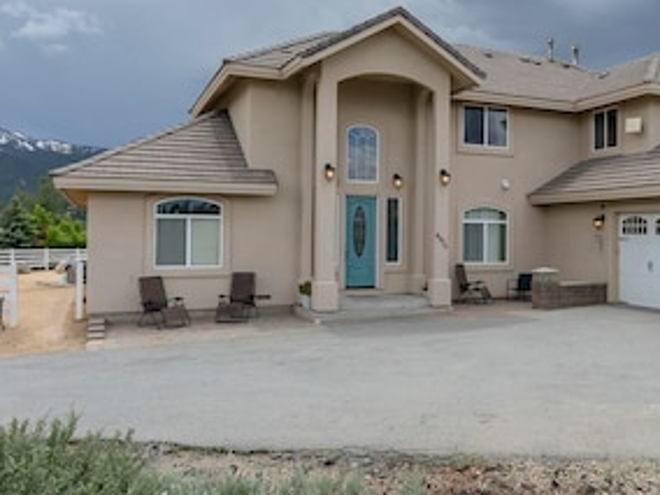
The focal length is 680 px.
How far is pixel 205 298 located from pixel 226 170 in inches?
122

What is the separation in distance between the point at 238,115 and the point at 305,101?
6.32ft

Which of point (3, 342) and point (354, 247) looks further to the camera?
point (354, 247)

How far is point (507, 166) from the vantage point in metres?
19.6

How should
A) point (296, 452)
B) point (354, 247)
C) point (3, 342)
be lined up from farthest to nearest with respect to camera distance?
point (354, 247)
point (3, 342)
point (296, 452)

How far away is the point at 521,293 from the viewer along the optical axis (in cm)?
1938

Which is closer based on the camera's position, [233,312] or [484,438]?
[484,438]

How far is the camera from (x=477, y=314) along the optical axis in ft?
54.0

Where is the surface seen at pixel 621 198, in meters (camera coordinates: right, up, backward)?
(7.57, 1.28, -16.65)

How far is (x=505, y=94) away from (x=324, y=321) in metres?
8.71

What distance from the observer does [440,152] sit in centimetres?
1737

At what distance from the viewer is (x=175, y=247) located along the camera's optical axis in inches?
671

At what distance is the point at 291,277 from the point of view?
1777 centimetres

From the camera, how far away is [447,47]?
55.3 feet

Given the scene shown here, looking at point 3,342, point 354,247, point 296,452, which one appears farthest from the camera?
point 354,247

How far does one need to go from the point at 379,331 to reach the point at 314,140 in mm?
5425

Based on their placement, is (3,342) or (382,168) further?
(382,168)

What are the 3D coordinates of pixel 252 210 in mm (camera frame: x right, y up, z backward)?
(-1786, 946, -17415)

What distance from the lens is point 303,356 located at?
11.7 metres

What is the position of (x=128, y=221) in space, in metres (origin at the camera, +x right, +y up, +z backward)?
(-4.41, 0.62, -16.67)

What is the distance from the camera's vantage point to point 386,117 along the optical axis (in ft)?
60.6

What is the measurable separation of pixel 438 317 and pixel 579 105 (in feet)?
27.8

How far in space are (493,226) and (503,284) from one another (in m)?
1.75
